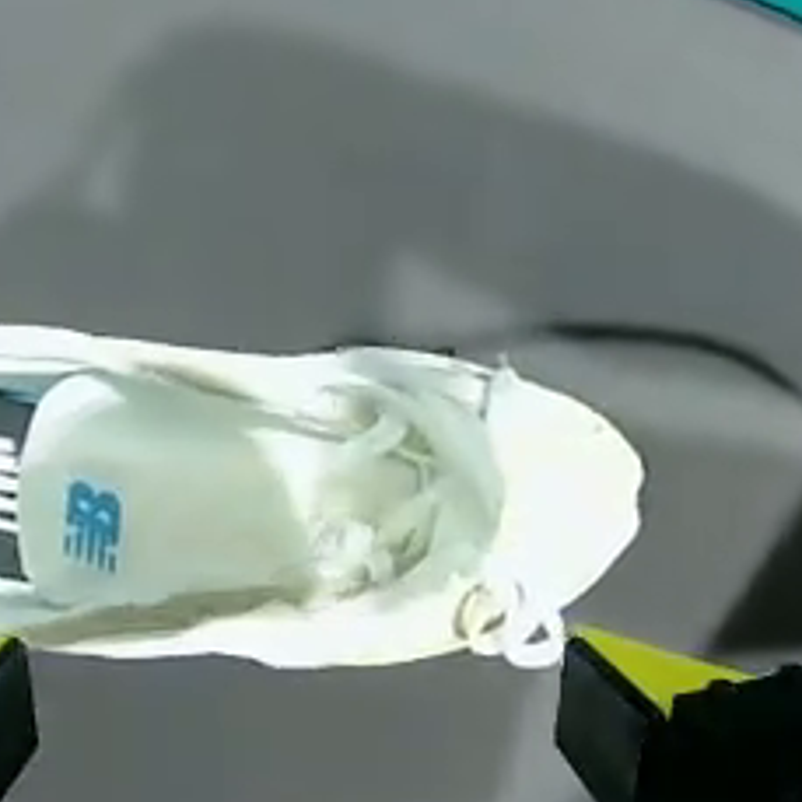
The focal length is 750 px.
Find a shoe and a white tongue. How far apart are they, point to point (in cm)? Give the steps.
Shoe: at (75, 492), depth ≈ 16.9 cm
White tongue: at (159, 492), depth ≈ 17.9 cm
Gap across the image ≈ 1.9 cm
Depth gap = 17.9 - 16.9 = 1.0 cm
Total distance = √(gap across the image² + depth gap²) = √(1.9² + 1.0²) = 2.1 cm
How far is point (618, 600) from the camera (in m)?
0.294
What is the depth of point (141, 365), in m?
0.179
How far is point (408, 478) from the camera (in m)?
0.209
